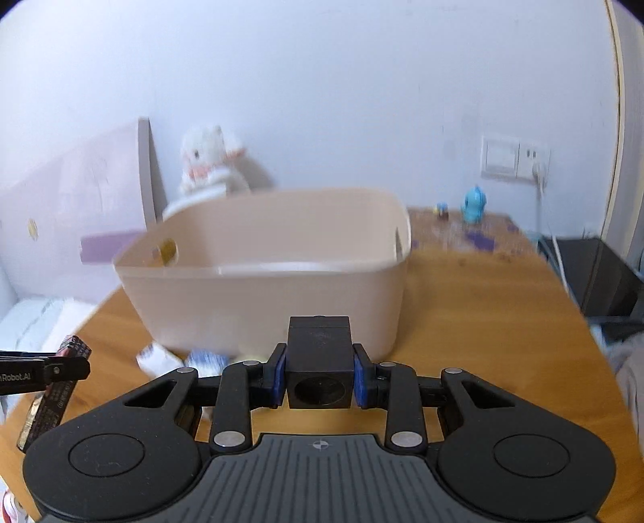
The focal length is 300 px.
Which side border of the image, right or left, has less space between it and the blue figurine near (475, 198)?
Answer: right
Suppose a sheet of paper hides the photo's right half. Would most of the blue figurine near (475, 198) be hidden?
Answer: yes
